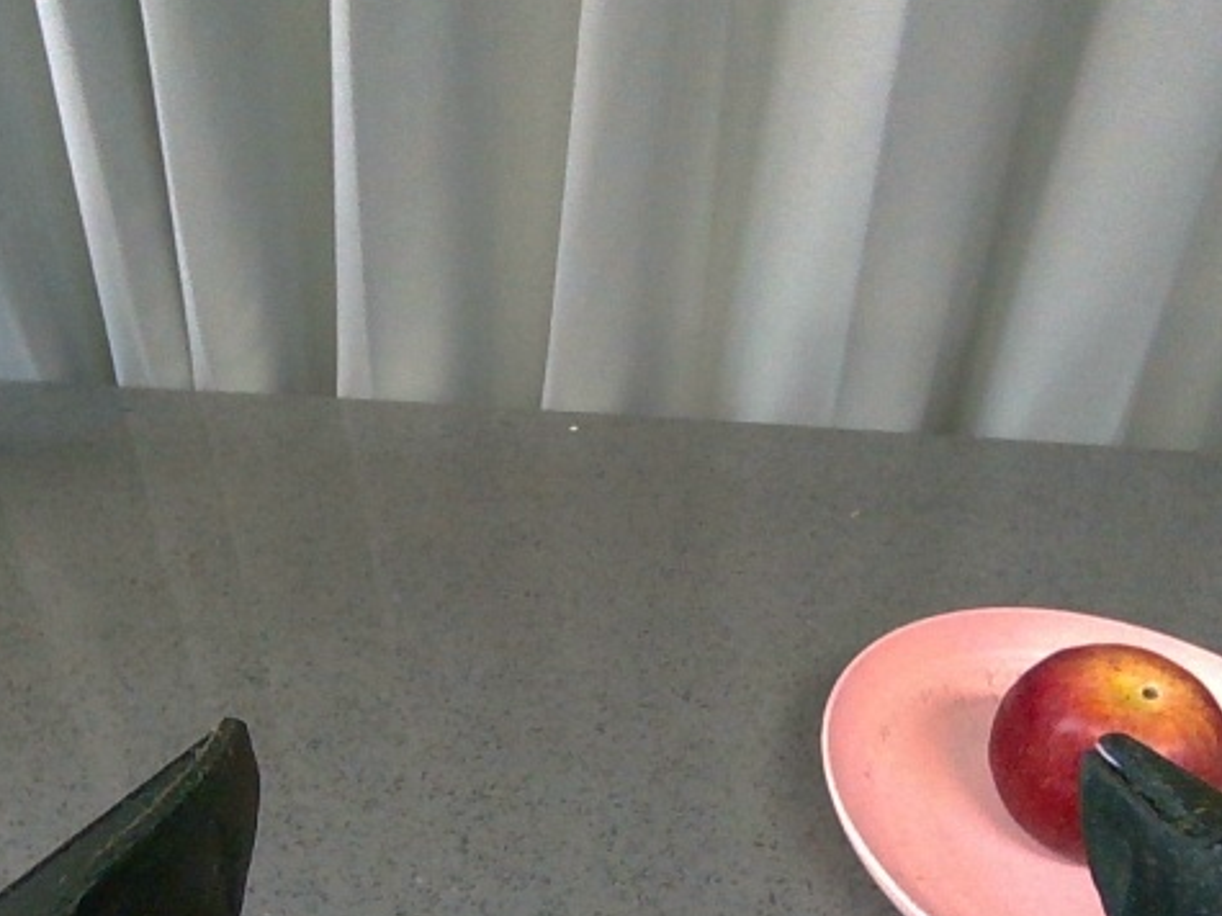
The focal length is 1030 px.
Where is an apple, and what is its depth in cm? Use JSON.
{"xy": [1089, 690], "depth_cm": 36.3}
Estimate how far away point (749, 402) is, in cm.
71.7
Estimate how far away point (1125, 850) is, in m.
0.092
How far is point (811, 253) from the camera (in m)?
0.644
